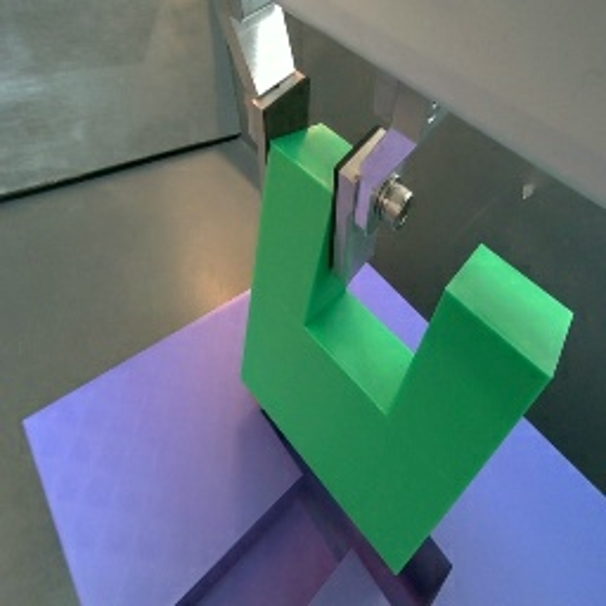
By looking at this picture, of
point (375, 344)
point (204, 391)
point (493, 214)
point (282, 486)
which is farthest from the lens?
point (493, 214)

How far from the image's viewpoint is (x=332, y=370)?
0.142 meters

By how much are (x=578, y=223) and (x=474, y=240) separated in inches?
2.76

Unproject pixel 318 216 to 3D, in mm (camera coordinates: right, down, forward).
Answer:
(7, -22, 124)

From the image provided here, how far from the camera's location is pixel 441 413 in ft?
0.371

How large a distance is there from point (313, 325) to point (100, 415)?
11.6cm

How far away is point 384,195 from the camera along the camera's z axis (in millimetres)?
110

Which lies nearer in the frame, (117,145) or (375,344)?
(375,344)

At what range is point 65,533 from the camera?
15.2cm

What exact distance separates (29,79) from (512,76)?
1.435 ft

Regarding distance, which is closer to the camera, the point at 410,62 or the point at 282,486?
the point at 410,62

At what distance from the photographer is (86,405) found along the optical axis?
0.185 metres

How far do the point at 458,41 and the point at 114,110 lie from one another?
0.417 metres

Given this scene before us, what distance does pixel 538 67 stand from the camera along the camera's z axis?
0.061m

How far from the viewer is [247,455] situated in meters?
0.185

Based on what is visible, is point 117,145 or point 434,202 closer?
point 434,202

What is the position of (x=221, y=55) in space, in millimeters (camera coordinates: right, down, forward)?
(-96, -238, 471)

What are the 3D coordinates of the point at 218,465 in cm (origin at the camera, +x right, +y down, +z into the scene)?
(-3.8, 6.0, 18.0)

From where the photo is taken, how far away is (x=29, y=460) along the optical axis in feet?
0.715

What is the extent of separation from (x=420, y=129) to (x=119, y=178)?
1.231 feet

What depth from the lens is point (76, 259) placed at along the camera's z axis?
31.6 cm

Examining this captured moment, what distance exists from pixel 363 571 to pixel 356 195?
127 millimetres

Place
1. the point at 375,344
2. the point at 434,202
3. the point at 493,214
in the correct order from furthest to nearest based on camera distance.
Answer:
the point at 434,202, the point at 493,214, the point at 375,344
